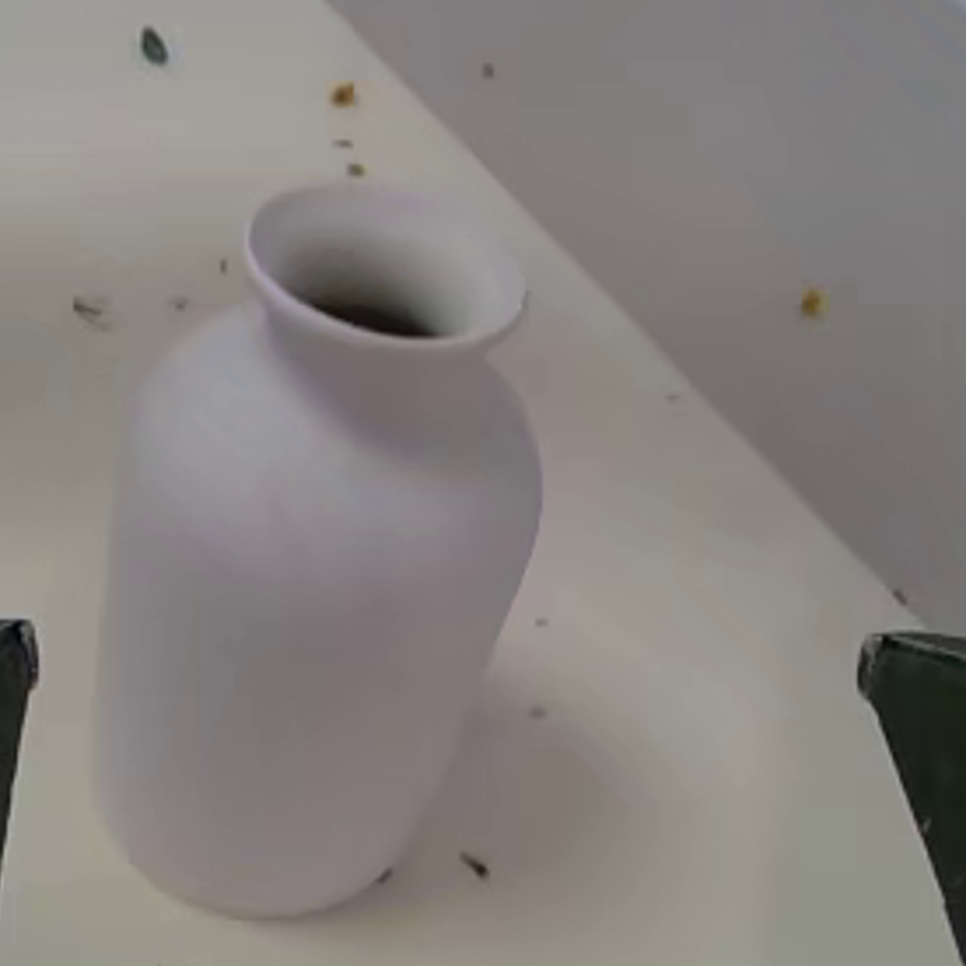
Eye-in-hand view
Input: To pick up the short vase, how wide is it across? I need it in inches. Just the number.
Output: 2.8
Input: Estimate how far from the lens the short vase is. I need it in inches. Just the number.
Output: 9.0
